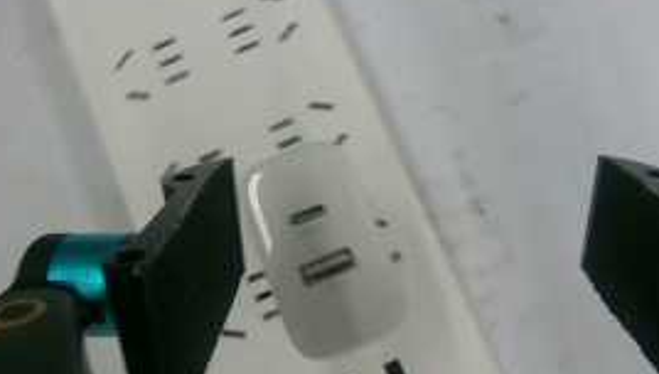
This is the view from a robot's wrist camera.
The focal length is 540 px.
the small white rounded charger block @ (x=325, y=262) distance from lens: 0.168 metres
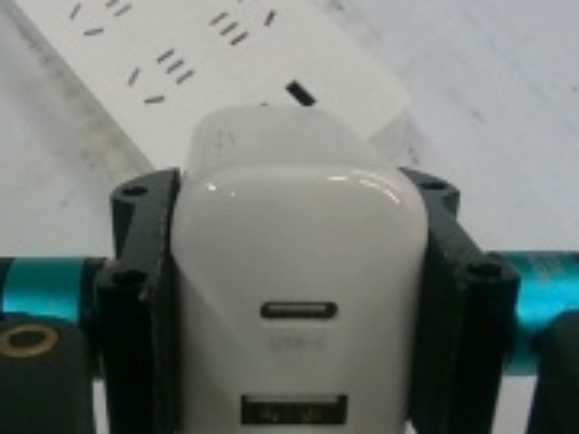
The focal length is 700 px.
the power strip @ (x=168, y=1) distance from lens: 0.274 metres
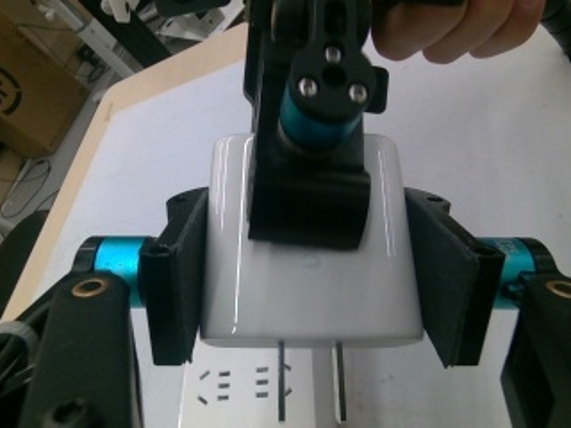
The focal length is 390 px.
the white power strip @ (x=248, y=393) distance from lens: 0.210 metres
